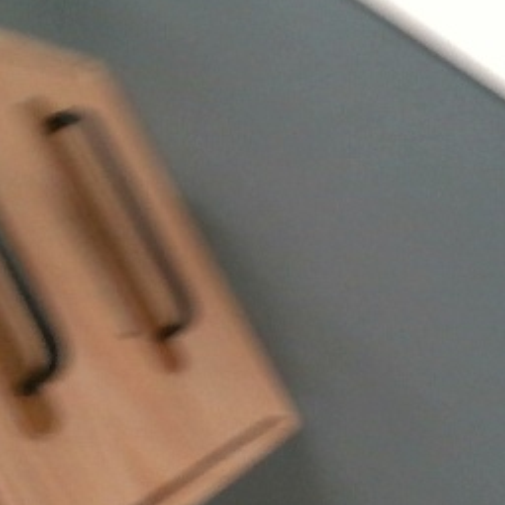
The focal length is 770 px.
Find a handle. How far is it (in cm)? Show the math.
Pixel: (96, 167)
Endpoints: (64, 109), (181, 332)
Size in pixels = √((181 − 64)² + (332 − 109)²) = 252 px
True size ≈ 17.0 cm
Distance = focal length × true size ÷ size in pixels = 770 × 17.0 ÷ 252 = 51.9 cm
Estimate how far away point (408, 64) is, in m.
0.53
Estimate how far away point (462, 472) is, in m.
0.58
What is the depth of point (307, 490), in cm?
62.8
